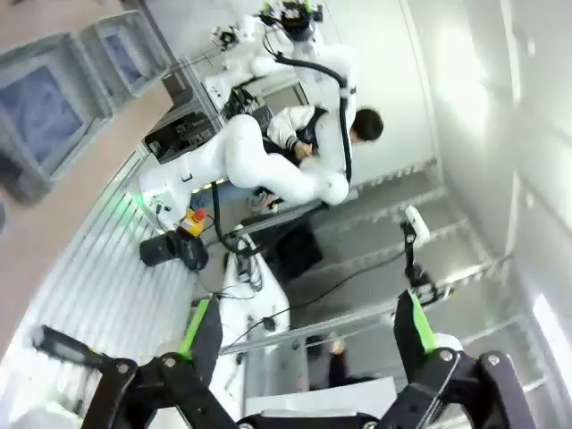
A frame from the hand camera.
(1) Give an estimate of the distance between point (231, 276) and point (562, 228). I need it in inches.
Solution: 82.5
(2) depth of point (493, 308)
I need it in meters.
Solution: 2.360
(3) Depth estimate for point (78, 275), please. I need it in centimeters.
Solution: 60.7
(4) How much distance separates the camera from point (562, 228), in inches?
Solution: 63.3
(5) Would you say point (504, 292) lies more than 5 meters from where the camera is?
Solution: No
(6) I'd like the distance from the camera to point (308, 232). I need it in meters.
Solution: 3.248
